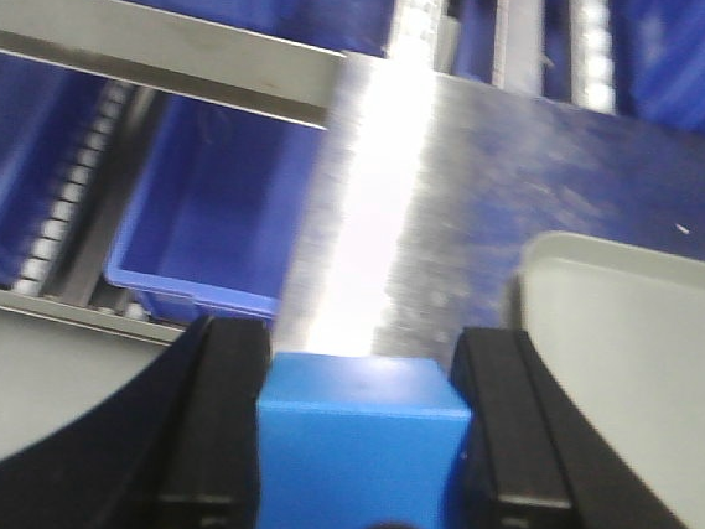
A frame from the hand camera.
What is the distance between the camera and point column 579, row 19? [mm]

582 mm.

Which of these is closer to the viewer: point column 594, row 29 or point column 263, row 487?

Point column 263, row 487.

Depth estimate for point column 454, row 519, please. [mm]

96 mm.

